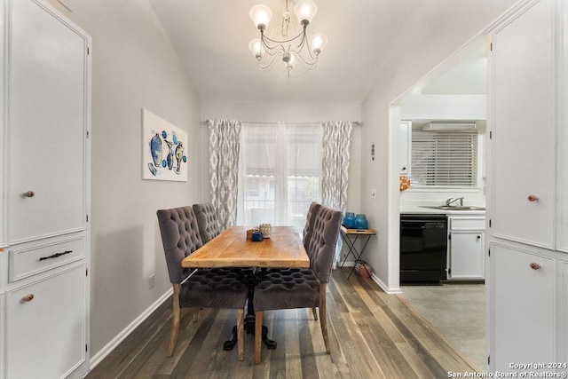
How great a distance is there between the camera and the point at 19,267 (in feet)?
3.57

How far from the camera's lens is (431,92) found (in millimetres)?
3234

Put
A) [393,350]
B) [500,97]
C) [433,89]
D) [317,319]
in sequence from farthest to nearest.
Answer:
[433,89]
[317,319]
[393,350]
[500,97]

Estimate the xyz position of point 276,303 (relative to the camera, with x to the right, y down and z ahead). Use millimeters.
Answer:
(-53, 797, 1618)

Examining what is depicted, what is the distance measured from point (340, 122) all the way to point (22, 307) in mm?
3548

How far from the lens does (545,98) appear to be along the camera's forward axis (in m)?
1.09

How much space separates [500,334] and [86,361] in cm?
252

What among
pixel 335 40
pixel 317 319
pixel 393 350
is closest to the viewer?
pixel 393 350

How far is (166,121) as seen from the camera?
252 cm

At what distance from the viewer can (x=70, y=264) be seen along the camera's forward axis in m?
1.36

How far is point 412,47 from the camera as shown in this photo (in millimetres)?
2256

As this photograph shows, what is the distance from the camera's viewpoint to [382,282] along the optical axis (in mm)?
2824

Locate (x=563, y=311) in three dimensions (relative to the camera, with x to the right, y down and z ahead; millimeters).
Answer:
(1259, 548, 1040)

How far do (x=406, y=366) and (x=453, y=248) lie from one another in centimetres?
193

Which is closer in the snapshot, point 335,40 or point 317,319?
point 317,319

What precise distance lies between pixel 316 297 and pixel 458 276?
2.32 metres

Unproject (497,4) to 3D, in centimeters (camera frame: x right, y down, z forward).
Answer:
(124, -107, 134)

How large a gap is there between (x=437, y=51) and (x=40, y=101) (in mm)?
2662

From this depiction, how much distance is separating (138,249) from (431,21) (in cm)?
323

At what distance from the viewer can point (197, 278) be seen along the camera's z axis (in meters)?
1.86

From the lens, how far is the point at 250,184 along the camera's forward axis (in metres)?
3.57

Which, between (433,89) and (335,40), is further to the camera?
(433,89)

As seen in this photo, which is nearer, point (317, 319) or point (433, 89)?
point (317, 319)
